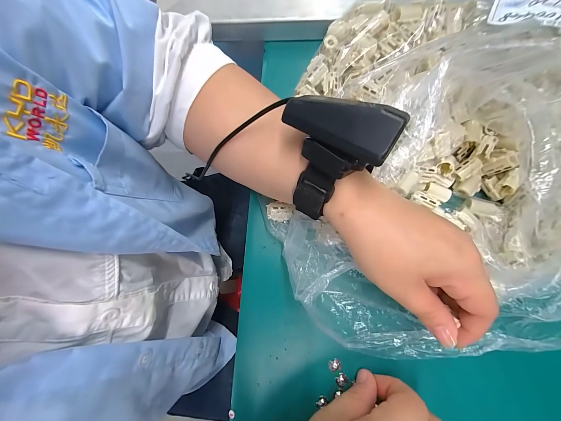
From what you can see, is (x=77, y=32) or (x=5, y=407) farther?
(x=77, y=32)

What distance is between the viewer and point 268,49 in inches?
11.52

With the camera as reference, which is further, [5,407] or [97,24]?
[97,24]

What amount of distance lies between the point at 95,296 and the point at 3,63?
0.141m

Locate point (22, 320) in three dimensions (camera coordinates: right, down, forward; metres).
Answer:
(-0.153, 0.065, 0.142)

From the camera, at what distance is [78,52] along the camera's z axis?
0.153 metres

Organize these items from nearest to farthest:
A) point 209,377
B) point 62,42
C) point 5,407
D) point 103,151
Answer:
point 5,407 < point 62,42 < point 103,151 < point 209,377

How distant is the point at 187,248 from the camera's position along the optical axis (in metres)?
0.241

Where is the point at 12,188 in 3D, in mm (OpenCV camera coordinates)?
(-136, -11, 121)

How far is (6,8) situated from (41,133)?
0.063 meters

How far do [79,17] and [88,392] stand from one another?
0.785ft

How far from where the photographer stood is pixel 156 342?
20.0 cm

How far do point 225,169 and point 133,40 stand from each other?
0.376ft

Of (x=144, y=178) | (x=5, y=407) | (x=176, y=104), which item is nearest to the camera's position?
(x=5, y=407)

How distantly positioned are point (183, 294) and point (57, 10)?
24.6 centimetres

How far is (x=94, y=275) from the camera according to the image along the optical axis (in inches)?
6.23

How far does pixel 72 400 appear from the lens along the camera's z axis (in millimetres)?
144

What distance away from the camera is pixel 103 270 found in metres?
0.163

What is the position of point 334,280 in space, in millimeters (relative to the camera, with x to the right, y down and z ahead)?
(48, 61, 211)

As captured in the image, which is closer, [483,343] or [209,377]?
[483,343]

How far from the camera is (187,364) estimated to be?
0.251 m

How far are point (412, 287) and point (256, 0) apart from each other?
32.6 cm

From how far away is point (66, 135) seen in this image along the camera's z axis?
0.538 feet
